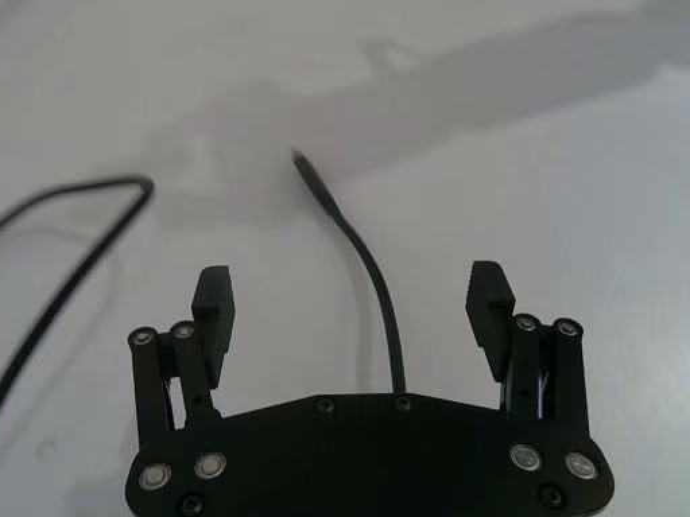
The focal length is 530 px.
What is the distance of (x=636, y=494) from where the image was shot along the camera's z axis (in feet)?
0.71

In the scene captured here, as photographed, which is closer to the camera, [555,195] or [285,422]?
[285,422]

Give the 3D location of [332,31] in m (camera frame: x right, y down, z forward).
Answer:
(-0.011, -0.195, 0.450)

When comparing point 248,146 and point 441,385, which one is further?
point 248,146

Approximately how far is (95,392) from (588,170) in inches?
12.30

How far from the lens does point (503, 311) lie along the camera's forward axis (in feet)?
0.52

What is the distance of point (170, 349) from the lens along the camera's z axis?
0.483 feet

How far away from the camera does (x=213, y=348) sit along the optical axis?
150 millimetres

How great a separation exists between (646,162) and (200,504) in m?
0.34

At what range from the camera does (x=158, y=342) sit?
0.15 metres

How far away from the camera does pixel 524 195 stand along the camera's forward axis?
1.071 feet

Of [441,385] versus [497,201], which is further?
[497,201]

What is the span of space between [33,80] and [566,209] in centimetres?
40.5

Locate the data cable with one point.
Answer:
(365, 256)

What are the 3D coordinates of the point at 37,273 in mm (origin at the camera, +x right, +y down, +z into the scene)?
(-178, 9, 301)

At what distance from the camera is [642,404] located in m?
0.24

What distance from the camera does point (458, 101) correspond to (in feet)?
1.27

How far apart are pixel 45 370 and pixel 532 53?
402 mm
